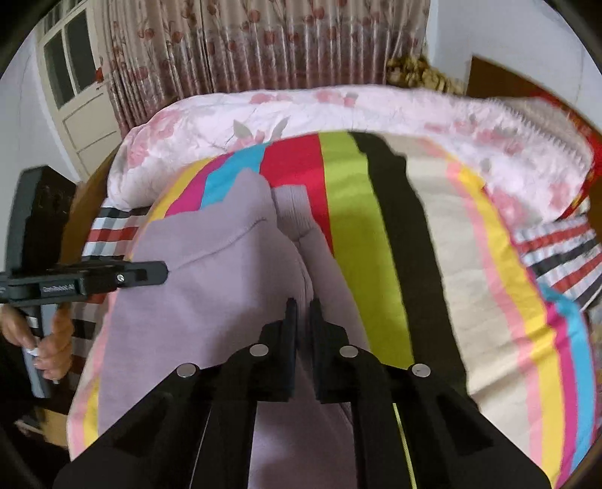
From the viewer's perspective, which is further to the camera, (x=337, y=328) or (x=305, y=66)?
(x=305, y=66)

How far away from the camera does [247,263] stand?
14.9cm

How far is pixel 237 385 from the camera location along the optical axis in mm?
61

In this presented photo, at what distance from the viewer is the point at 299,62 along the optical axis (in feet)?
3.815

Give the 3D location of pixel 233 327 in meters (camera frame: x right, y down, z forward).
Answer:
(-0.041, 0.047, 0.131)

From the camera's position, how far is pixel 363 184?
0.210 meters

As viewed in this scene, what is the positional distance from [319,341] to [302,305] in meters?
0.038

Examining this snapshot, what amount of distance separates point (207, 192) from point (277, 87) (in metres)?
1.465

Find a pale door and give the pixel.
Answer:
(78, 101)

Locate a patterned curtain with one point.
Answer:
(263, 41)

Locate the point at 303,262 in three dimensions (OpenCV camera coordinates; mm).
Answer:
(1, 9, 150)

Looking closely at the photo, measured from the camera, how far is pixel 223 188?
216 millimetres

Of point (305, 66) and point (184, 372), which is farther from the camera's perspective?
point (305, 66)

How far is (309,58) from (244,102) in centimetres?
105.0

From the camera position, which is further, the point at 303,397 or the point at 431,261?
the point at 431,261

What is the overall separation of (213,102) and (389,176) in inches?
24.46

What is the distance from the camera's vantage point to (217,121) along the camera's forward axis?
44.8 centimetres

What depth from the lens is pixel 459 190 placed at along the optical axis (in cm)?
22.2

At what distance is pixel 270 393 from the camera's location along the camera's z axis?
2.48 inches
